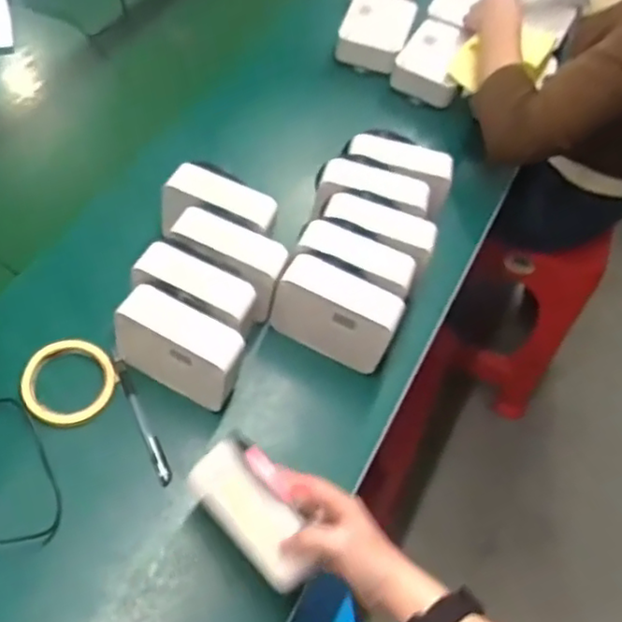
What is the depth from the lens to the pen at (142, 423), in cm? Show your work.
Edge pixels: (117, 359), (168, 485)
Real size parallel to the image plane ≈ 13.8 cm
Size in the image = sqrt((168 - 117)^2 + (485 - 359)^2) = 136 px
Focal length ≈ 660 px
Depth = focal length * real size / size in the image = 660 * 13.8 / 136 = 67.0 cm
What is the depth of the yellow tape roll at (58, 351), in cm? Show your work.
Edge pixels: (19, 382), (118, 382)
Real size parallel to the image plane ≈ 10.3 cm
Size in the image = 118 - 19 = 99 px
Depth = focal length * real size / size in the image = 660 * 10.3 / 99 = 68.7 cm
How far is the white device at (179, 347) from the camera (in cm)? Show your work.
Edge pixels: (115, 312), (236, 377)
Real size parallel to the image plane ≈ 13.9 cm
Size in the image = sqrt((236 - 115)^2 + (377 - 312)^2) = 137 px
Depth = focal length * real size / size in the image = 660 * 13.9 / 137 = 67.0 cm
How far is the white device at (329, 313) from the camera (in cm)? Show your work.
Edge pixels: (277, 285), (391, 340)
Real size parallel to the image plane ≈ 13.5 cm
Size in the image = sqrt((391 - 277)^2 + (340 - 285)^2) = 127 px
Depth = focal length * real size / size in the image = 660 * 13.5 / 127 = 70.2 cm
